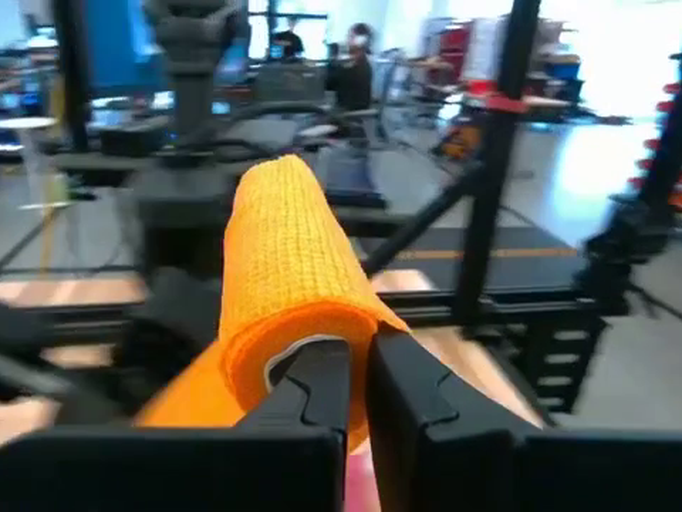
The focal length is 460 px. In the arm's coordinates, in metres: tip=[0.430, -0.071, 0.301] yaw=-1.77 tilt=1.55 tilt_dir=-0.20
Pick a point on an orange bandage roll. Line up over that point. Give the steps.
Orange bandage roll: pixel (282, 270)
Spot straight below the gripper: (350, 340)
Offset right in the picture ~ -0.016 m
Offset up in the picture ~ 0.001 m
Picture right, in the arm's axes = (cos(yaw), sin(yaw)) = (cos(-1.77), sin(-1.77)) = (-0.198, -0.980)
Picture up, in the arm's axes = (-sin(yaw), cos(yaw)) = (0.980, -0.198)
Move = offset right * picture right + offset up * picture up = -0.016 * (-0.198, -0.980) + 0.001 * (0.980, -0.198) = (0.004, 0.015) m
New position = tip + move = (0.430, -0.071) + (0.004, 0.015) = (0.434, -0.056) m
Length of the move = sqrt(0.004**2 + 0.015**2) = 0.016 m
Lined up before moving (within 0.02 m)? 0.016 < 0.02, so yes
